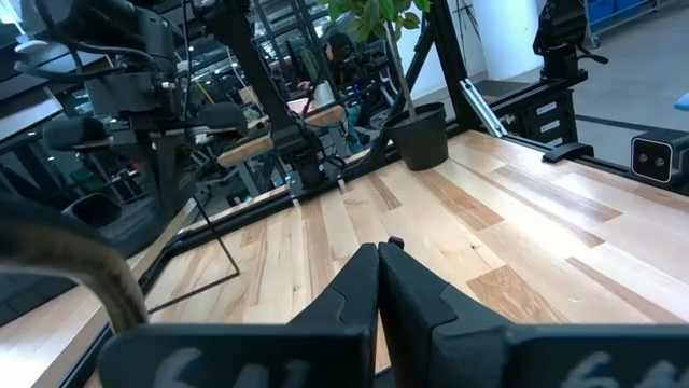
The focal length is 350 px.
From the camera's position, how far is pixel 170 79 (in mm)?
357

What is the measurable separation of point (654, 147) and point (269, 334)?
461mm

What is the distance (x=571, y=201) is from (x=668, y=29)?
4932 mm

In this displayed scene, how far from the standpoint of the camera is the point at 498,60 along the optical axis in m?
4.824

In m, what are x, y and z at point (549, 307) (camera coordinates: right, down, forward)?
(0.171, 0.093, 0.291)

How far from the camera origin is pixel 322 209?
689 millimetres

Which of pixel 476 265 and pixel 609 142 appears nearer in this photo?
pixel 476 265

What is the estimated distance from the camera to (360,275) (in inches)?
3.04

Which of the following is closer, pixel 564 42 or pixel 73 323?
pixel 73 323

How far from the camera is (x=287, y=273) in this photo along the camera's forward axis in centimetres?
51.6

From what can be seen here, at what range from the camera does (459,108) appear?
2.471 ft

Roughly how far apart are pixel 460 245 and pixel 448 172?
0.226 m

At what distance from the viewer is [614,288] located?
11.14 inches

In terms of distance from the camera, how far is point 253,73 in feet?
2.106

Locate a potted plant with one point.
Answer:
(420,129)

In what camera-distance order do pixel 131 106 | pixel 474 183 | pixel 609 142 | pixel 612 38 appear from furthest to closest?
pixel 612 38
pixel 609 142
pixel 474 183
pixel 131 106

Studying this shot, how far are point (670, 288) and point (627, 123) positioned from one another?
2650mm

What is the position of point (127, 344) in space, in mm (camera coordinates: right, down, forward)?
(-21, 14, 34)
